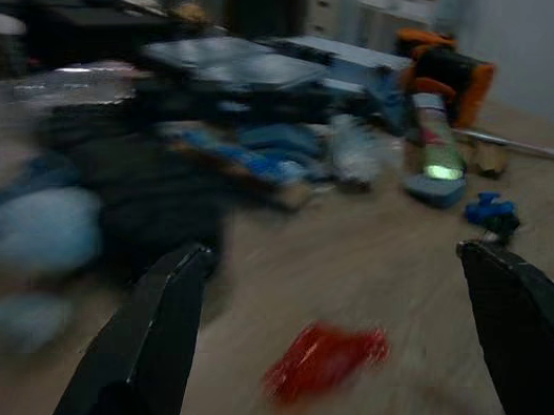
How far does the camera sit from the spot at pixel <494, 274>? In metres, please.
Approx. 0.089m.
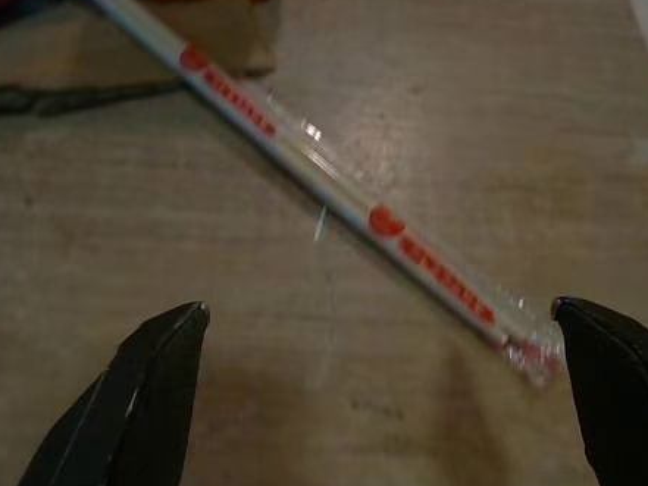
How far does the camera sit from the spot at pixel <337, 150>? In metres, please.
Approx. 0.173m.
